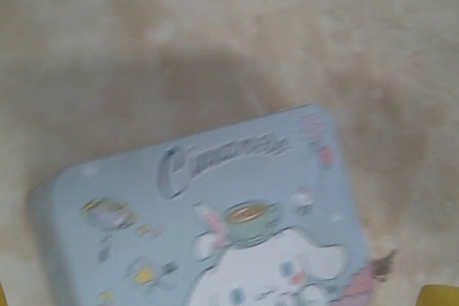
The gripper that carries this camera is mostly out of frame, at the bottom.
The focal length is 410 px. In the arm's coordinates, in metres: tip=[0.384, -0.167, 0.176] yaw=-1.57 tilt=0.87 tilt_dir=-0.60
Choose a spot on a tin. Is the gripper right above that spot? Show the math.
Tin: at (204, 254)
Where the gripper would land: (89, 277)
Offset right in the image ≈ 0.054 m
Offset up in the image ≈ 0.009 m
Image right, in the arm's axes = (cos(yaw), sin(yaw)) = (cos(-1.57), sin(-1.57)) = (0.001, -1.000)
Image up, in the arm's axes = (-sin(yaw), cos(yaw)) = (1.000, 0.001)
Move = offset right × image right + offset up × image up = 0.054 × (0.001, -1.000) + 0.009 × (1.000, 0.001) = (0.009, -0.054) m
New position = tip + move = (0.384, -0.167) + (0.009, -0.054) = (0.393, -0.221) m
Length of the move = √(0.009² + (-0.054)²) = 0.055 m
Lined up (within 0.02 m)? 0.055 ≥ 0.02, so no
